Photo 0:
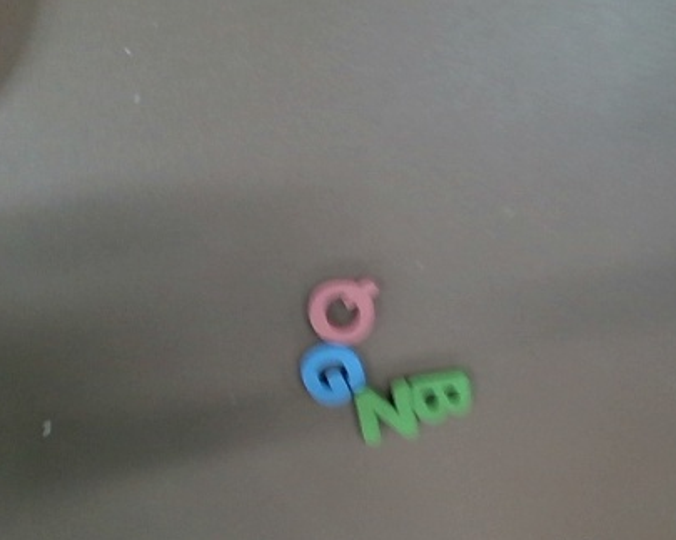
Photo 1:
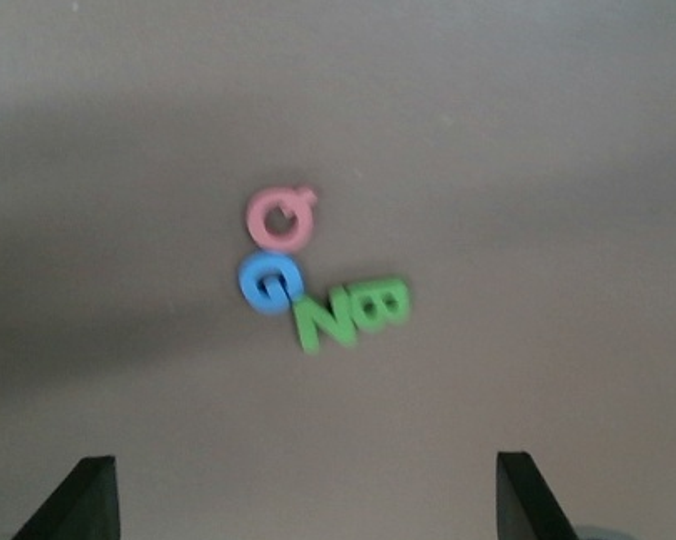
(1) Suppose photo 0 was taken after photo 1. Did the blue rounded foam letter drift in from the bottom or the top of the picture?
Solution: The top.
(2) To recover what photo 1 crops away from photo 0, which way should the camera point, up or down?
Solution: Up.
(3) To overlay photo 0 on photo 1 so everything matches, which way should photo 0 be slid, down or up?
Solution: Up.
